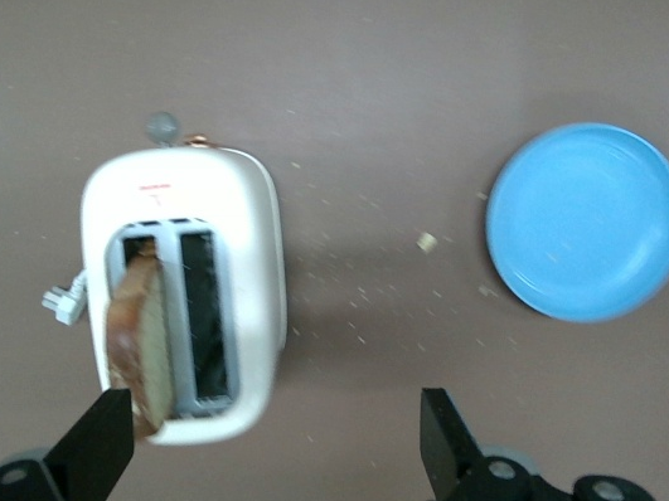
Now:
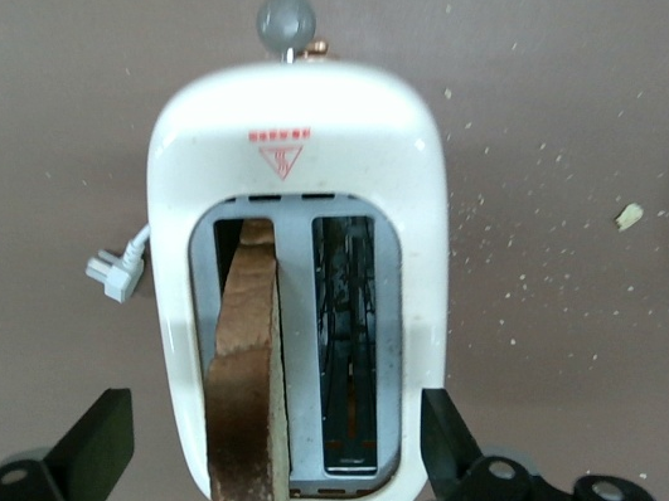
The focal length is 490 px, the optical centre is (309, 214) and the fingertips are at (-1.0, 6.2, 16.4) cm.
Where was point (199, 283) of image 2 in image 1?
[113, 278]
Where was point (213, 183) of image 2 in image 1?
[119, 216]
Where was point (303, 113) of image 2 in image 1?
[169, 174]
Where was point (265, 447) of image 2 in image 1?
[135, 335]
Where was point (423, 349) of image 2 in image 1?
[249, 310]
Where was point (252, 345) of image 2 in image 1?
[134, 294]
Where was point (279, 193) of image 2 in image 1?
[157, 220]
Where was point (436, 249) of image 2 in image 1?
[253, 249]
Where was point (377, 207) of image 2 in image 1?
[213, 225]
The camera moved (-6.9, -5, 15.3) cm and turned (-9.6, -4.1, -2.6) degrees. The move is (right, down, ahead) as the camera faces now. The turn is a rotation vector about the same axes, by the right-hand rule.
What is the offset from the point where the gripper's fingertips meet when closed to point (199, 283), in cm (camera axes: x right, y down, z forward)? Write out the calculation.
Match in image 1: (113, 278)
Lens distortion: small
With the camera's turn undone = (113, 278) rotated by (9.6, 4.1, 2.6) degrees = (153, 187)
Parallax in y = 187 - 283 = -96 px
Pixels from centre = 187 - 214 = -27 px
Depth = (focal length * move down - pixels from centre * move ahead) / parallax = (490 * (-5) - (-27) * 15.3) / (-96) = (-2450 - (-413.1)) / (-96) = -2036.9 / (-96) = 21.2 cm
Right of the camera = (x - centre x) * depth / focal length = (199 - 309) * 21.2 / 490 = -4.8 cm
Down from the camera = (y - centre y) * depth / focal length = (283 - 214) * 21.2 / 490 = 3.0 cm
From the fingertips = (right, down, depth) - fingertips = (-4.8, 3.0, 21.2) - (-1.0, 6.2, 16.4) = (-3.8, -3.2, 4.8) cm
Would the fingertips close on that exact spot? no
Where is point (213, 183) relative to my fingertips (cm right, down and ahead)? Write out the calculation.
Match in image 1: (119, 216)
Lens distortion: small
With the camera's turn undone = (119, 216) rotated by (9.6, 4.1, 2.6) degrees = (158, 126)
Parallax in y = 126 - 183 = -57 px
Pixels from centre = 126 - 214 = -88 px
Depth = (focal length * move down - pixels from centre * move ahead) / parallax = (490 * (-5) - (-88) * 15.3) / (-57) = (-2450 - (-1346.4)) / (-57) = -1103.6 / (-57) = 19.4 cm
Right of the camera = (x - centre x) * depth / focal length = (213 - 309) * 19.4 / 490 = -3.8 cm
Down from the camera = (y - centre y) * depth / focal length = (183 - 214) * 19.4 / 490 = -1.2 cm
From the fingertips = (right, down, depth) - fingertips = (-3.8, -1.2, 19.4) - (-1.0, 6.2, 16.4) = (-2.8, -7.4, 3.0) cm
Would the fingertips close on that exact spot? no
